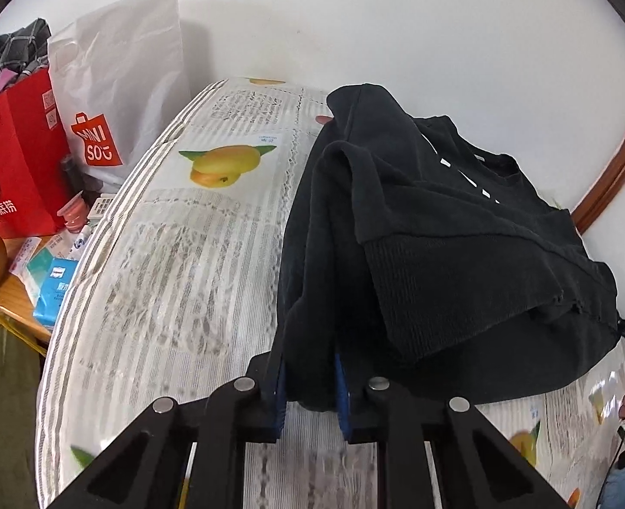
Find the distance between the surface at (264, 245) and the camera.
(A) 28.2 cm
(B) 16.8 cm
B
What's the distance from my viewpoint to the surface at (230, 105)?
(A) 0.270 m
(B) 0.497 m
A
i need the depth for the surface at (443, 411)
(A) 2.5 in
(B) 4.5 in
A
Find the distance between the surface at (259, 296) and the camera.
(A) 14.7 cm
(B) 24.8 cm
A
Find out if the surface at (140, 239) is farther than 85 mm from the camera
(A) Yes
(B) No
A
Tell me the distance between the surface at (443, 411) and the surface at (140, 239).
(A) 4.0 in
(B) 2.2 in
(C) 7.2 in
C
